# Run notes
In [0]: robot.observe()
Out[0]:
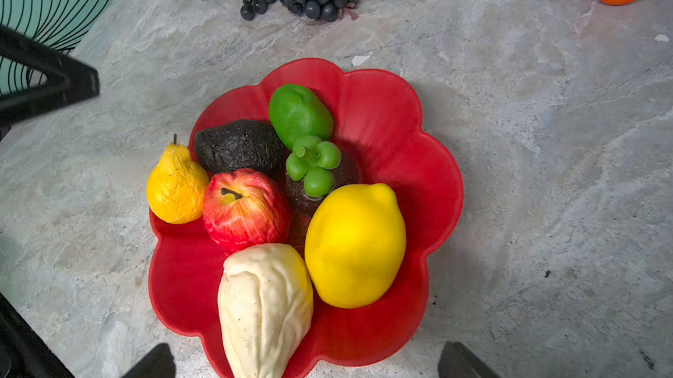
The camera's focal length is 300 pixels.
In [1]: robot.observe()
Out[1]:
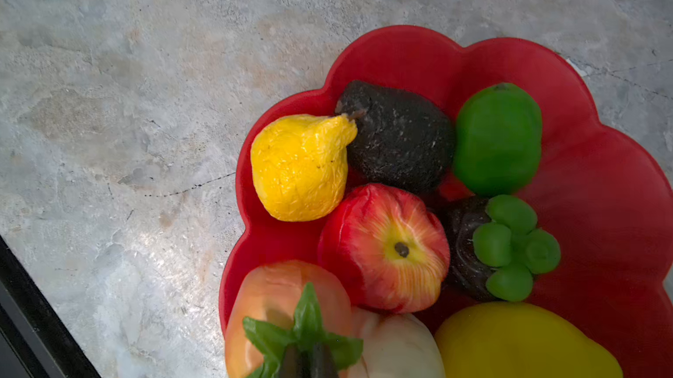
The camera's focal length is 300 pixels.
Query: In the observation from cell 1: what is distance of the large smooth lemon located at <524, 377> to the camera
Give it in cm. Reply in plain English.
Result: Seen from the camera, the large smooth lemon located at <524, 377> lies at a depth of 13.8cm.
